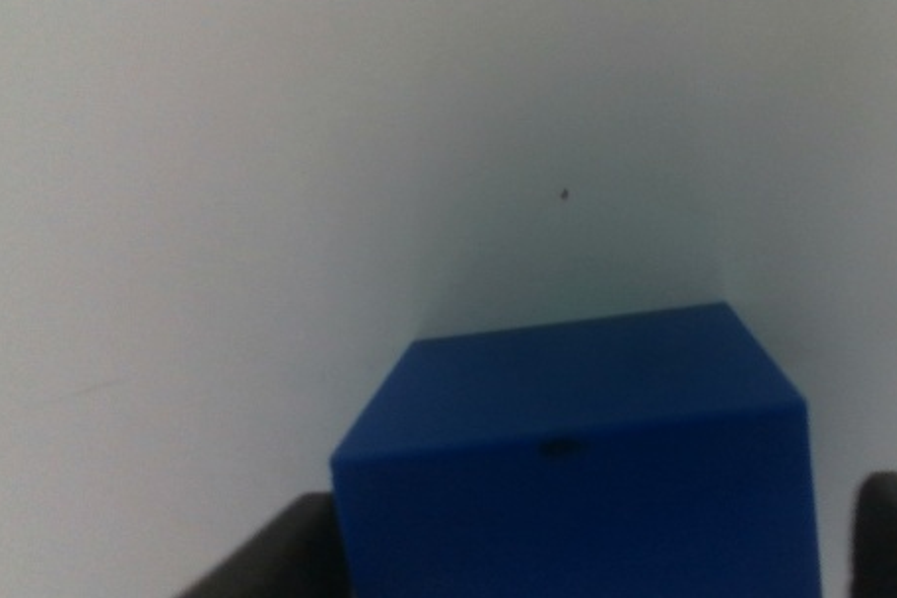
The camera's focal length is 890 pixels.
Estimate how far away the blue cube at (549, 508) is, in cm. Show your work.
Physical size ≈ 5.3 cm
Edge pixels: (342, 525), (810, 488)
Size in pixels = √((810 - 342)² + (525 - 488)²) = 469 px
Distance from the camera = focal length · physical size / size in pixels = 890 · 5.3 / 469 = 10.1 cm
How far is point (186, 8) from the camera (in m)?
0.136
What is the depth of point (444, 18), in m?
0.137
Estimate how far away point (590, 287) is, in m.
0.145
